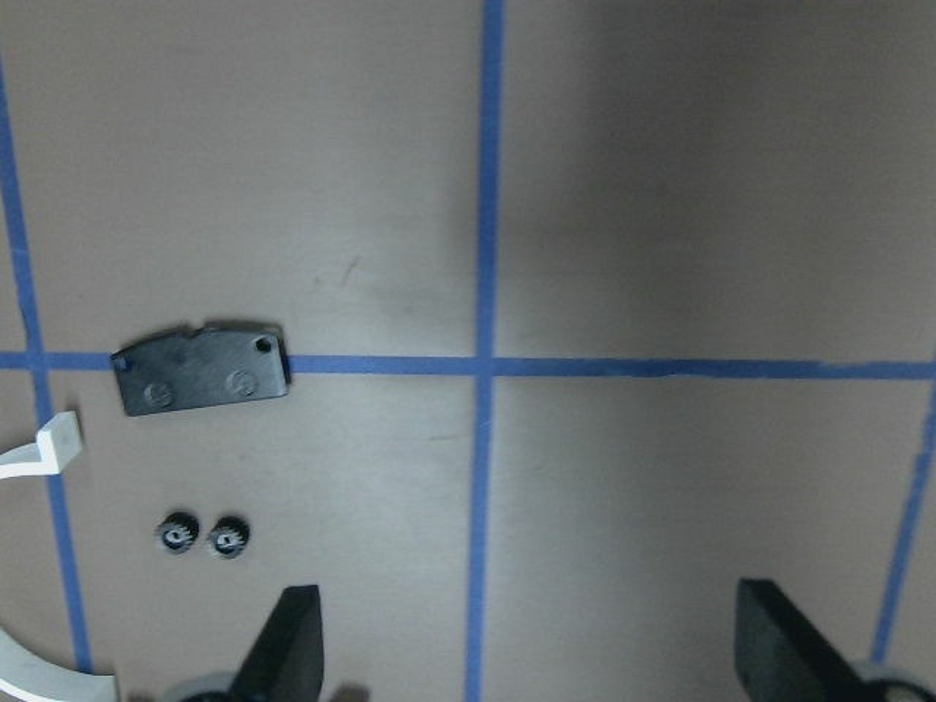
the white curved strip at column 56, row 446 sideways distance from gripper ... 232 millimeters left.
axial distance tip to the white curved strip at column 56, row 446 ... 193 millimeters.
